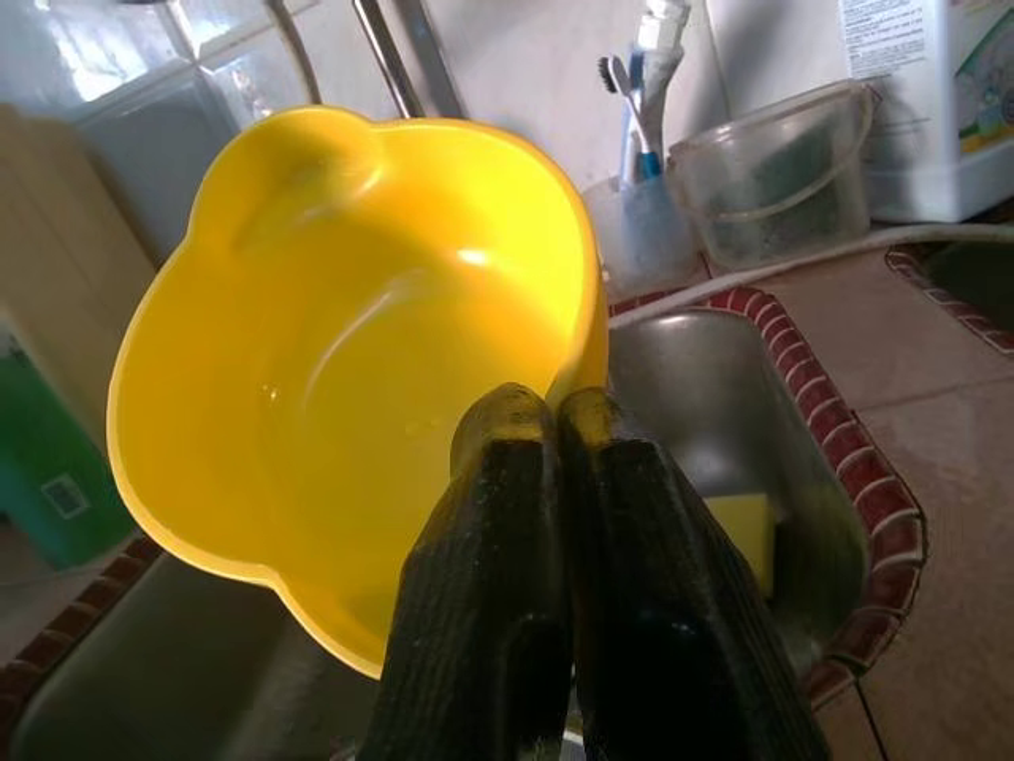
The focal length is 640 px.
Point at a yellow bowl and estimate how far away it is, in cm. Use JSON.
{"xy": [368, 273], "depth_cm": 19.0}
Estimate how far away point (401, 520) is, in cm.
15.9
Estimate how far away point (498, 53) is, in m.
0.480
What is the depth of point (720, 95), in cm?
46.8
